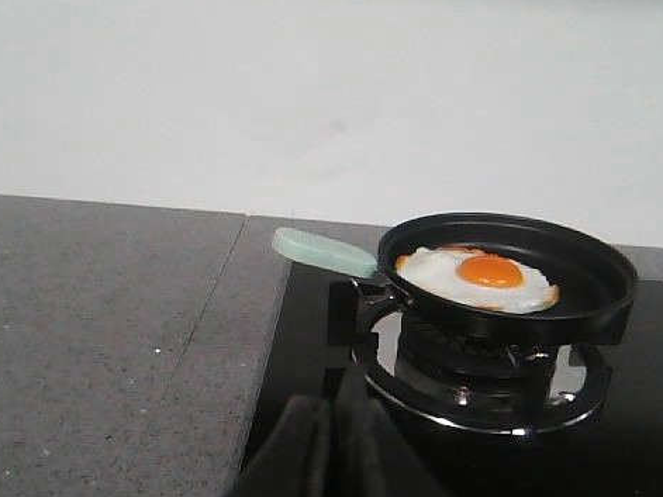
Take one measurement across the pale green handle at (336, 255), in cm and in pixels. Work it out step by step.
Real size ≈ 6.3 cm
Endpoints: (274, 240), (376, 265)
Apparent size = √((376 − 274)² + (265 − 240)²) = 105 px
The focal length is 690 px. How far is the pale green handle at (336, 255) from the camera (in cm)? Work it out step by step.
Distance from the camera = focal length × real size ÷ apparent size = 690 × 6.3 ÷ 105 = 41.4 cm
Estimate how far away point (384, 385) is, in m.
0.446
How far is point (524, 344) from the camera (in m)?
0.393
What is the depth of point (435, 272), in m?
0.462
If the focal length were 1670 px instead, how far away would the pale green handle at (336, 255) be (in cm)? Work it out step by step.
Distance from the camera = focal length × real size ÷ apparent size = 1670 × 6.3 ÷ 105 = 100.2 cm
